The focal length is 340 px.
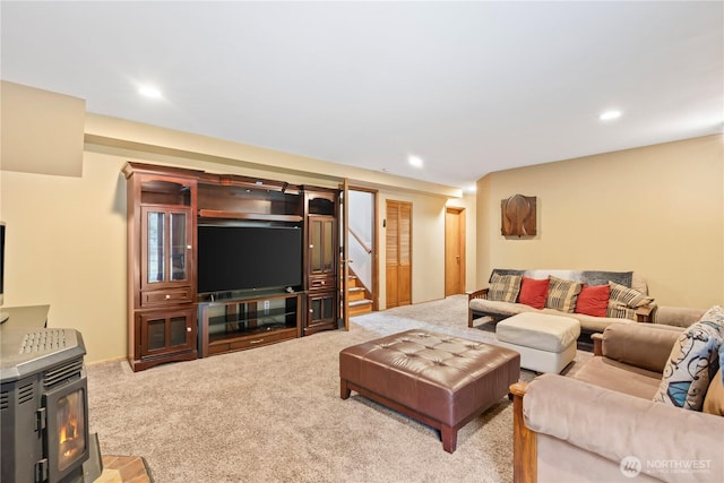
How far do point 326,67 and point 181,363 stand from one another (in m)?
3.15

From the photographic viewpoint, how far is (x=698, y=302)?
388cm

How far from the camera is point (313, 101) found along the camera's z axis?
287 cm

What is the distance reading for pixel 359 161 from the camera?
16.1 ft

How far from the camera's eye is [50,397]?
133 centimetres

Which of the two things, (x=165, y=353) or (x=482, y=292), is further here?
(x=482, y=292)

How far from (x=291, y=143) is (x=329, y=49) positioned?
2.04 m

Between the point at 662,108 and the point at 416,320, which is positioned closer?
the point at 662,108

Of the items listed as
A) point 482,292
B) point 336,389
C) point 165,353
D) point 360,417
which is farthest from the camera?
point 482,292

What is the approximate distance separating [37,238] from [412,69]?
357cm

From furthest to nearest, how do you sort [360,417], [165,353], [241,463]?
[165,353] → [360,417] → [241,463]

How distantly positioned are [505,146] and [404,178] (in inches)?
84.1

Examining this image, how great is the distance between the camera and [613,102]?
2.88 m

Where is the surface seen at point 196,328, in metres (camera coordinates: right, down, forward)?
(-1.77, 0.93, 3.61)

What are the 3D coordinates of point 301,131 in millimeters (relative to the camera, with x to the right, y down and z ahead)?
(-647, -1173, 3613)

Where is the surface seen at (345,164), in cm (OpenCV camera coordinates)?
(-25, -116, 510)

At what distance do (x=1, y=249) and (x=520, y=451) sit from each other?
10.9ft

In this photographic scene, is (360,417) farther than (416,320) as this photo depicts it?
No

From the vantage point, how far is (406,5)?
1.69 meters

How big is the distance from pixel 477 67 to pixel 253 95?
173cm

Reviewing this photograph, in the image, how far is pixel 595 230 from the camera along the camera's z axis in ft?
15.3

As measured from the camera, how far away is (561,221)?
4.98m

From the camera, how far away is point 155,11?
175 centimetres
